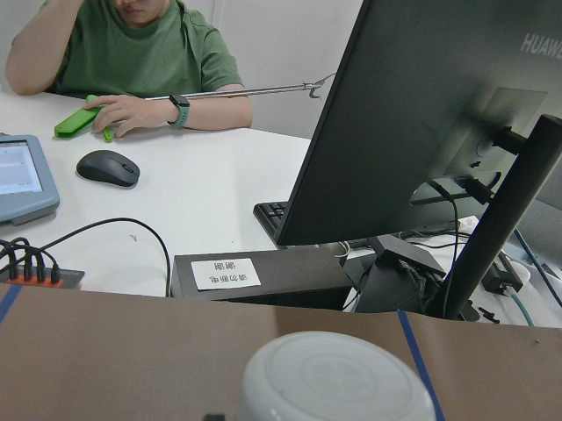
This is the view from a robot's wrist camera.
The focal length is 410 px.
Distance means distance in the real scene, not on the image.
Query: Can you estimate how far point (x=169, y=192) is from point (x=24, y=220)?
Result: Approx. 0.232 meters.
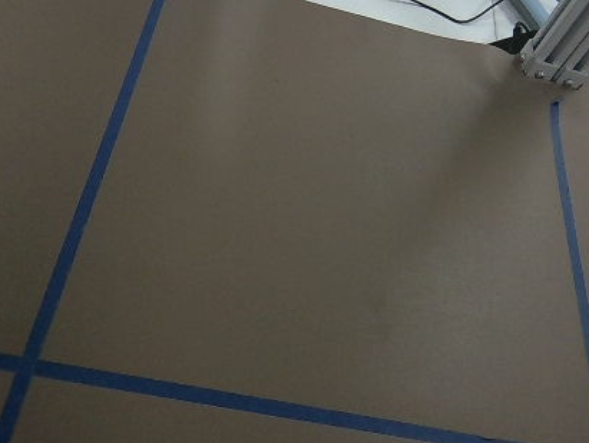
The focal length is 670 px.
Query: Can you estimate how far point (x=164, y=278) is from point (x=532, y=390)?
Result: Approx. 0.277 meters.
